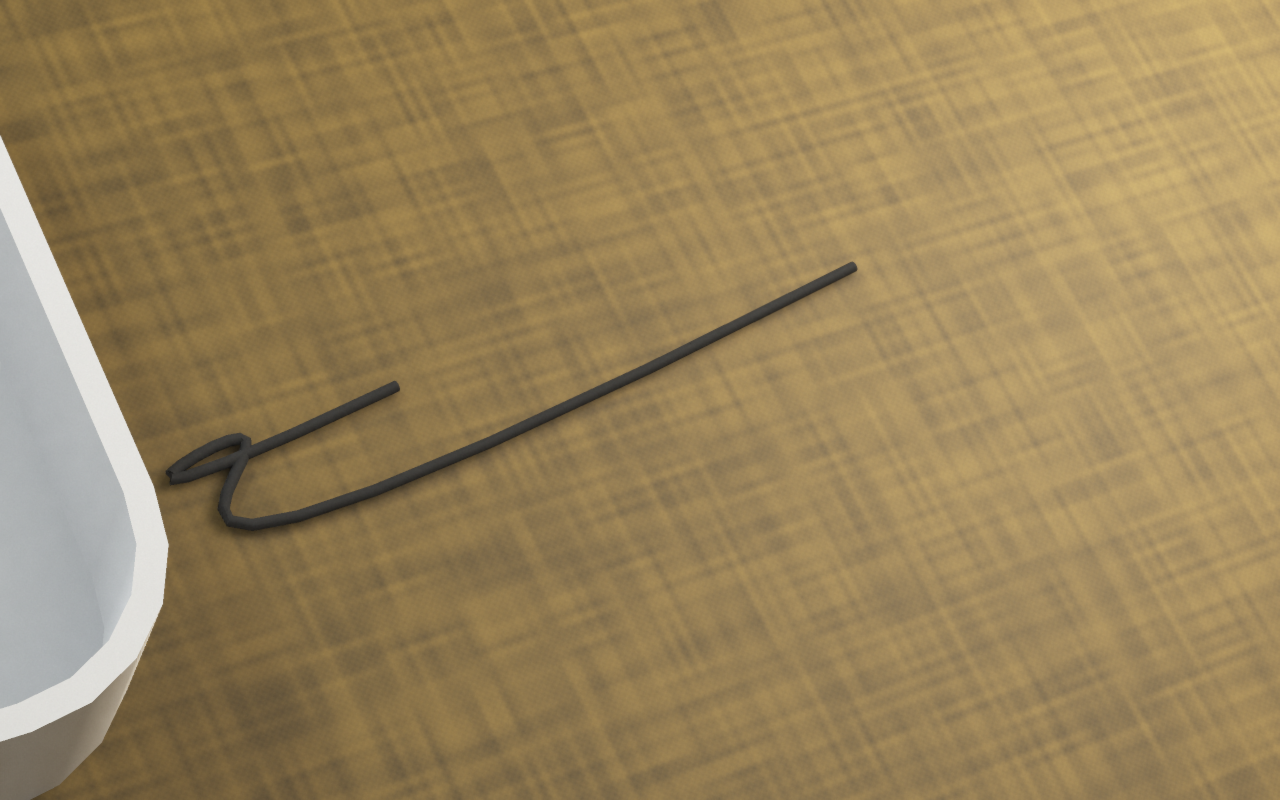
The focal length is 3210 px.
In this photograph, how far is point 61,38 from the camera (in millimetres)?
898

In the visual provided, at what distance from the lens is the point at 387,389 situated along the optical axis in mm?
871

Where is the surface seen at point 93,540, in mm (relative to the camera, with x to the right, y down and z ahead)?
(-138, 35, 808)

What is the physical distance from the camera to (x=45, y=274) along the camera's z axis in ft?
2.626

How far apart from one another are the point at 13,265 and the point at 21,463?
0.053 metres

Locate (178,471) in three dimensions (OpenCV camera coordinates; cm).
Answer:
(-12.1, 1.9, 84.0)

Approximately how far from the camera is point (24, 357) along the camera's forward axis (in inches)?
32.28

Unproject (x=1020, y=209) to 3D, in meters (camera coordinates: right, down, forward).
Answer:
(0.115, -0.058, 0.973)

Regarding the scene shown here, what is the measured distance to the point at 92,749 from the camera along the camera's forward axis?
2.610ft

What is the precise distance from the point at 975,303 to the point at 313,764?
0.846 feet

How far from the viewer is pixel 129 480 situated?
2.558ft

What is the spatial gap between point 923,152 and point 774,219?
0.194ft

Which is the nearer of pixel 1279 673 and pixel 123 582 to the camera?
pixel 123 582

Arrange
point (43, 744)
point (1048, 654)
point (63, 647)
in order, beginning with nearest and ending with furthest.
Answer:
1. point (43, 744)
2. point (63, 647)
3. point (1048, 654)

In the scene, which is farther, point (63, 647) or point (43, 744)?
point (63, 647)

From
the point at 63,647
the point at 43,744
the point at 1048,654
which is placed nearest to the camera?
the point at 43,744

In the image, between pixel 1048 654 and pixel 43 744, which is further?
pixel 1048 654

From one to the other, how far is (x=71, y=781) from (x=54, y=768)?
17 millimetres

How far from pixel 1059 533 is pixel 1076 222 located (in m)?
0.110

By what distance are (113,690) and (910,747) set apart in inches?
8.94

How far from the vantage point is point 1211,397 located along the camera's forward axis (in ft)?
3.151

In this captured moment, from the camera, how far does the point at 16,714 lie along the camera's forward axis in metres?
0.742

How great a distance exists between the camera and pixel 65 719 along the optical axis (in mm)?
748
